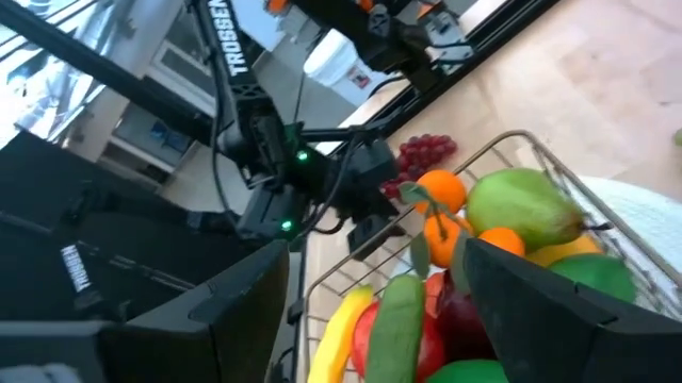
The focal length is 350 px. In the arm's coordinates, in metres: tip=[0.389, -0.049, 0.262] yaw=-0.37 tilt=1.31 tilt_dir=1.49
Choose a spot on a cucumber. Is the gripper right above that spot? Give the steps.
Cucumber: pixel (396, 326)
Spot straight below the gripper: below the image
Offset right in the image: about -0.079 m
Offset up in the image: about 0.039 m
Image right, in the arm's axes = (cos(yaw), sin(yaw)) = (cos(-0.37), sin(-0.37)) = (0.932, -0.362)
Image up, in the arm's axes = (-sin(yaw), cos(yaw)) = (0.362, 0.932)
Move = offset right * image right + offset up * image up = -0.079 * (0.932, -0.362) + 0.039 * (0.362, 0.932) = (-0.060, 0.065) m
Goal = tip + move = (0.389, -0.049) + (-0.060, 0.065) = (0.329, 0.016) m
Distance to move = sqrt((-0.060)^2 + 0.065^2) = 0.088 m
Lined up (within 0.02 m)? 0.088 >= 0.02, so no
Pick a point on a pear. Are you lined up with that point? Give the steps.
Pear: pixel (523, 207)
Spot straight below the gripper: below the image
Offset right in the image: about 0.017 m
Offset up in the image: about 0.106 m
Image right, in the arm's axes = (cos(yaw), sin(yaw)) = (cos(-0.37), sin(-0.37)) = (0.932, -0.362)
Image up, in the arm's axes = (-sin(yaw), cos(yaw)) = (0.362, 0.932)
Move = offset right * image right + offset up * image up = 0.017 * (0.932, -0.362) + 0.106 * (0.362, 0.932) = (0.054, 0.093) m
Goal = tip + move = (0.389, -0.049) + (0.054, 0.093) = (0.443, 0.044) m
Distance to move = sqrt(0.054^2 + 0.093^2) = 0.108 m
Lined up (within 0.02 m)? 0.108 >= 0.02, so no
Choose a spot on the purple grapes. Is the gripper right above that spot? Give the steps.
Purple grapes: pixel (420, 154)
Spot straight below the gripper: below the image
Offset right in the image: about -0.091 m
Offset up in the image: about 0.350 m
Image right, in the arm's axes = (cos(yaw), sin(yaw)) = (cos(-0.37), sin(-0.37)) = (0.932, -0.362)
Image up, in the arm's axes = (-sin(yaw), cos(yaw)) = (0.362, 0.932)
Move = offset right * image right + offset up * image up = -0.091 * (0.932, -0.362) + 0.350 * (0.362, 0.932) = (0.042, 0.359) m
Goal = tip + move = (0.389, -0.049) + (0.042, 0.359) = (0.431, 0.310) m
Distance to move = sqrt(0.042^2 + 0.359^2) = 0.361 m
Lined up (within 0.02 m)? 0.361 >= 0.02, so no
